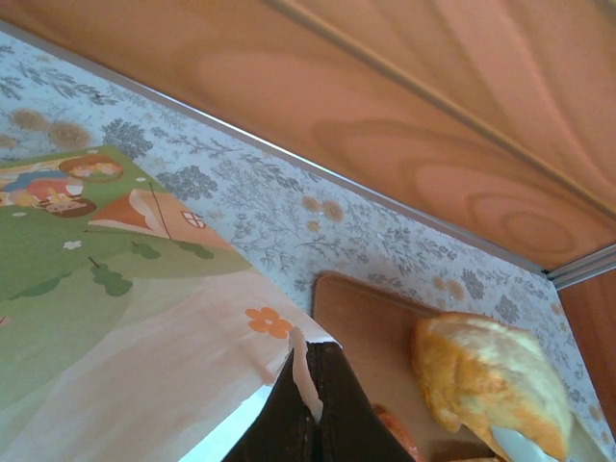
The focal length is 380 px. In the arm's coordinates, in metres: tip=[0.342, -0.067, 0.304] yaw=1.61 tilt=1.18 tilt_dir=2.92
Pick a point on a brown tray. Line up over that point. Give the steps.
Brown tray: at (371, 320)
Going straight down, the gripper lands at: (122, 459)
Offset right in the image ≈ 0.268 m
Offset up in the image ≈ 0.177 m
Image right, in the arm's axes = (cos(yaw), sin(yaw)) = (cos(1.61), sin(1.61)) = (-0.039, 0.999)
Image up, in the arm's axes = (-sin(yaw), cos(yaw)) = (-0.999, -0.039)
Move = offset right × image right + offset up × image up = 0.268 × (-0.039, 0.999) + 0.177 × (-0.999, -0.039) = (-0.187, 0.261) m
Target = tip + move = (0.342, -0.067) + (-0.187, 0.261) = (0.155, 0.194) m
Length of the move = √((-0.187)² + 0.261²) = 0.321 m
Lined up before the move (within 0.02 m)? 0.321 ≥ 0.02, so no
